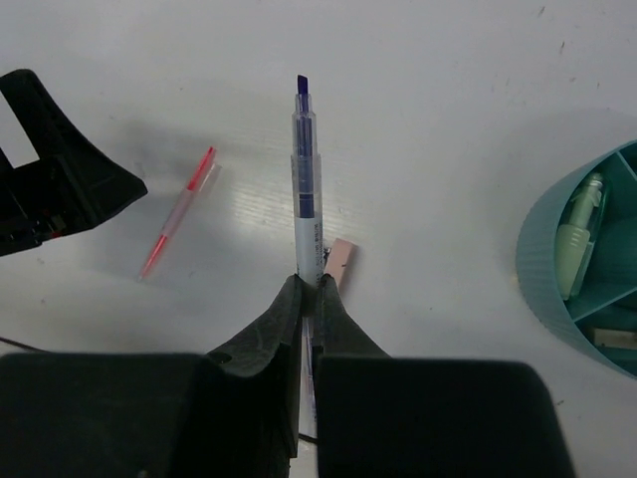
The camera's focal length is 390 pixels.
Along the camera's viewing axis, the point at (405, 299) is 13.0 inches out.
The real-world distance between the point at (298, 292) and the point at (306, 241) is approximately 0.8 inches.
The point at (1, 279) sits 15.4 inches from the camera.
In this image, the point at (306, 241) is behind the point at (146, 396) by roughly 4.1 inches.
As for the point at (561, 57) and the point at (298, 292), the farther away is the point at (561, 57).
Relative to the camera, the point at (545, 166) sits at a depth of 12.6 inches.
